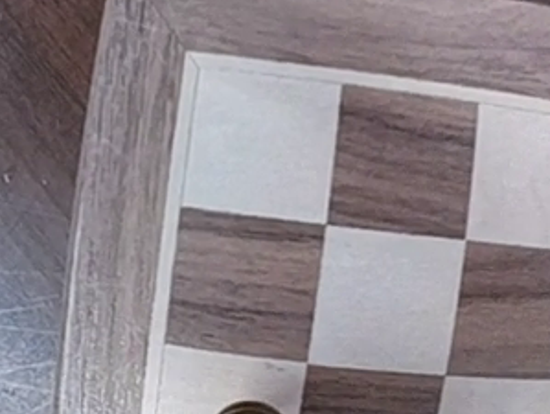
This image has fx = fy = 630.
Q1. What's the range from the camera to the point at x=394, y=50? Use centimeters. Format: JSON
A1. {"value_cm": 13.0}

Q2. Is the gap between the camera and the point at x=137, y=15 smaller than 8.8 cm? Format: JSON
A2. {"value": false}

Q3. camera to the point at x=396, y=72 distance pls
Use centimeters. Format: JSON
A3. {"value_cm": 13.0}

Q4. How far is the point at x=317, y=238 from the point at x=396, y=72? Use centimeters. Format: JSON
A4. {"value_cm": 3.9}

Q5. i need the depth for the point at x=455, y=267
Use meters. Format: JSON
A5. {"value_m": 0.131}

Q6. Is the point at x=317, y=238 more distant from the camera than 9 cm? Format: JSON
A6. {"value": true}

